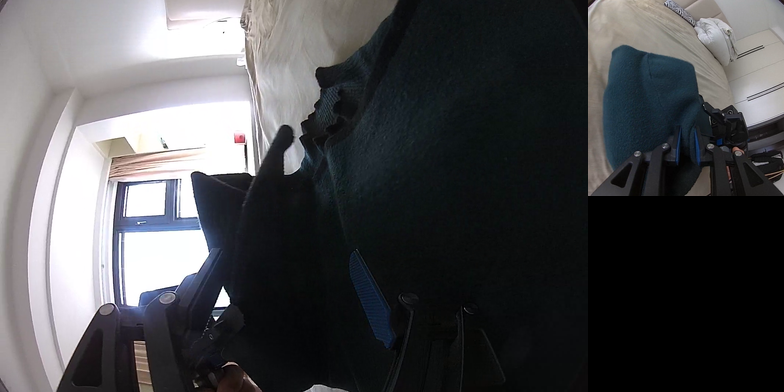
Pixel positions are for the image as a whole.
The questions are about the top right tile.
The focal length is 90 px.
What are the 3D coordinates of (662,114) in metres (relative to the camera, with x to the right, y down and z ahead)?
(-0.030, 0.020, 0.113)

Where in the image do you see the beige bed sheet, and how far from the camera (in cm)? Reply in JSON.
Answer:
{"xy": [660, 33], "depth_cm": 31.9}

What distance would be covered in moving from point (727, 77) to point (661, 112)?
2.082 m

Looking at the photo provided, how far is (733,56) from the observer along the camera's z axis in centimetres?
110.6

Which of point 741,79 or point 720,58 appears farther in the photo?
point 741,79

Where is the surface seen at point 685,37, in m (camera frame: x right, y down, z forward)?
(-0.005, -0.436, 0.558)

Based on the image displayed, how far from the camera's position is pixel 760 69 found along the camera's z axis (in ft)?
4.553

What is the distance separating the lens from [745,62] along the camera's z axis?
1.635 m

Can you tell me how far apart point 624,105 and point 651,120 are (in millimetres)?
36

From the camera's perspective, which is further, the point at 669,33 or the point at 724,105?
the point at 724,105

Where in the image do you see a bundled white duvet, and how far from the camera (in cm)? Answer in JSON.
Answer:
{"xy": [717, 35], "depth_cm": 79.5}

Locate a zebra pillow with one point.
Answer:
(680, 12)

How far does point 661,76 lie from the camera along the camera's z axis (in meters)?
0.130

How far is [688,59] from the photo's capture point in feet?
1.406

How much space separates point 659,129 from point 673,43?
1.299 feet

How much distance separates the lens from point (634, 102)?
94 millimetres

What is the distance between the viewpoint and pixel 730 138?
0.604 feet

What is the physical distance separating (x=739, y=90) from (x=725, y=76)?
82.3 cm

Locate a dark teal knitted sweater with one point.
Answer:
[651, 96]

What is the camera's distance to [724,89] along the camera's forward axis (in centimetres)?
79.0

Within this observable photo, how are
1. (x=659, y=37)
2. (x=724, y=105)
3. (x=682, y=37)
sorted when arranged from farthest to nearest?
(x=724, y=105) → (x=682, y=37) → (x=659, y=37)
